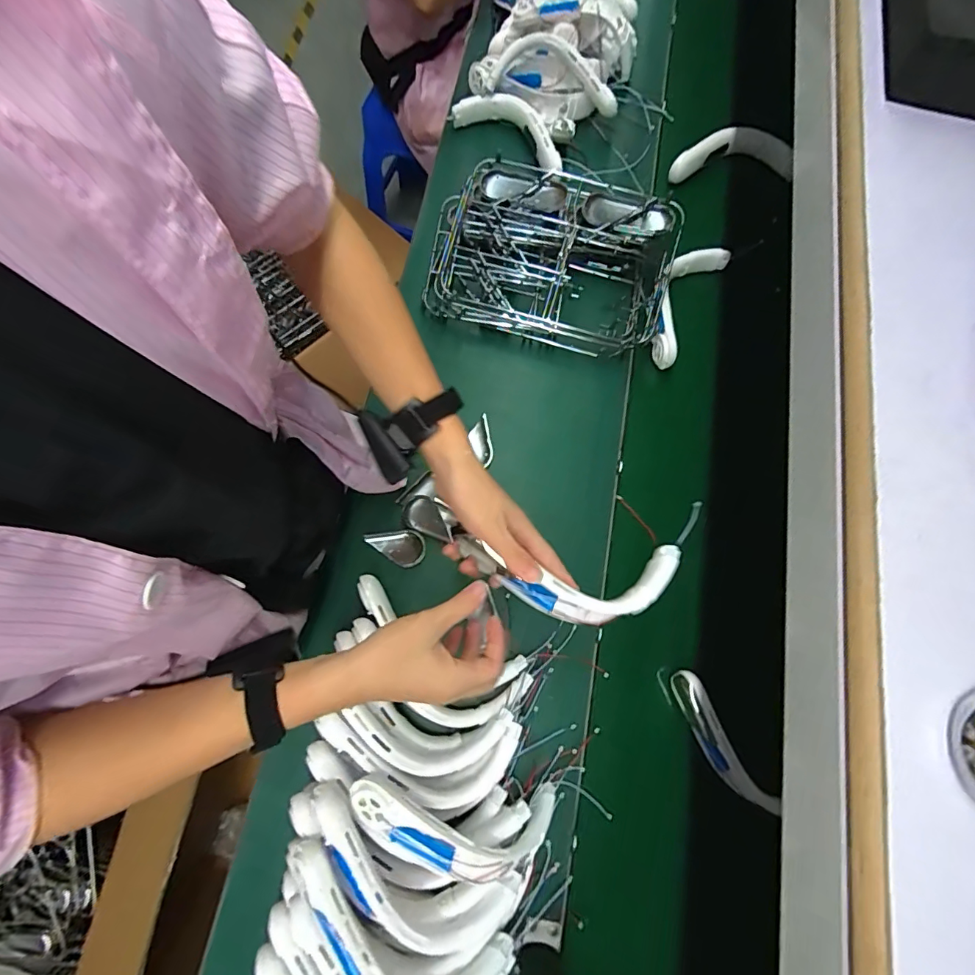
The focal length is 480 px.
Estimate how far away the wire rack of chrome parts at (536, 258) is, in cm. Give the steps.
Edges: (436, 229), (667, 287)
True span ~ 36.0 cm
Span in the image = sqrt((667 - 436)**2 + (287 - 229)**2) = 238 px
Distance from the camera = focal length * true span / span in the image = 480 * 36.0 / 238 = 72.6 cm
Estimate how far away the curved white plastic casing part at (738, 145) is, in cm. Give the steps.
Edges: (671, 165), (793, 161)
True span ~ 21.0 cm
Span in the image = sqrt((793 - 671)**2 + (165 - 161)**2) = 122 px
Distance from the camera = focal length * true span / span in the image = 480 * 21.0 / 122 = 82.6 cm
